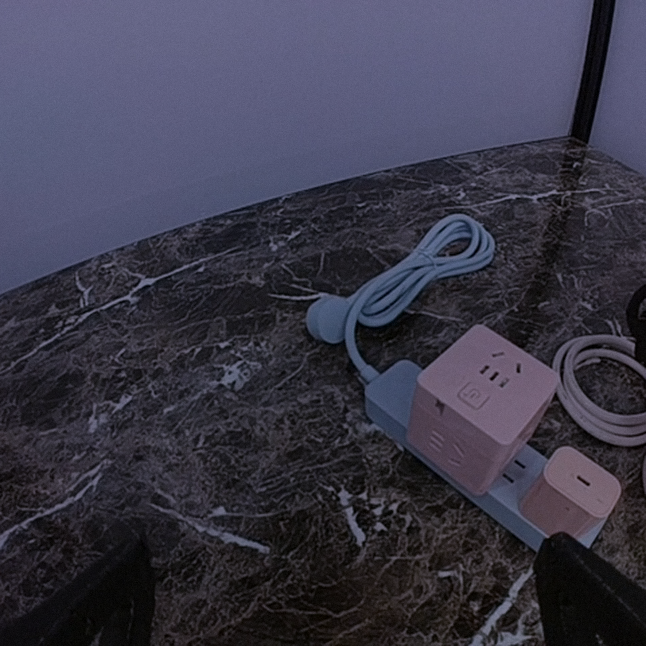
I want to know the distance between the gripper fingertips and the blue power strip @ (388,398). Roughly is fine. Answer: 20 cm
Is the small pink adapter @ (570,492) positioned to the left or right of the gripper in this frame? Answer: right
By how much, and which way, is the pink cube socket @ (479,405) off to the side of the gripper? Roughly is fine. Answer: right 6 cm
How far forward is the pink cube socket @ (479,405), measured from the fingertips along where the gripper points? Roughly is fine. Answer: 12 cm
